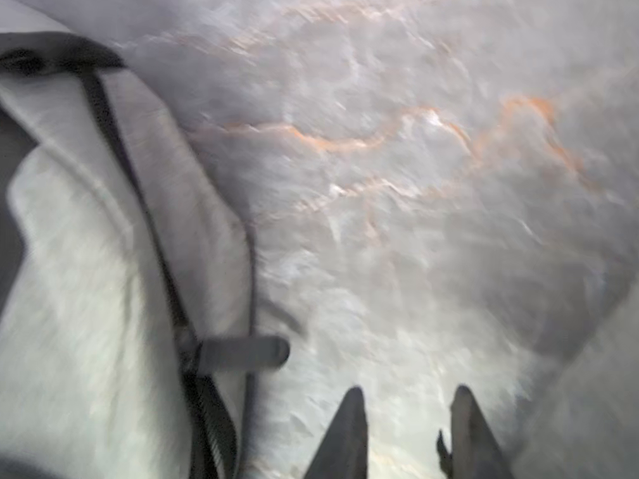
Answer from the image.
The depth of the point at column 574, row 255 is 98 mm.
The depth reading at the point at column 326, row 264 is 143 mm.
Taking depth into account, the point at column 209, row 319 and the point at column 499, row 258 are 91 mm apart.
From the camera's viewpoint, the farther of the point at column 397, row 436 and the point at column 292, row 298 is the point at column 292, row 298.
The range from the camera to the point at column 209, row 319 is 145 mm.
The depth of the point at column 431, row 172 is 121 mm.
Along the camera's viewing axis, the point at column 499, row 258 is 109 mm out.
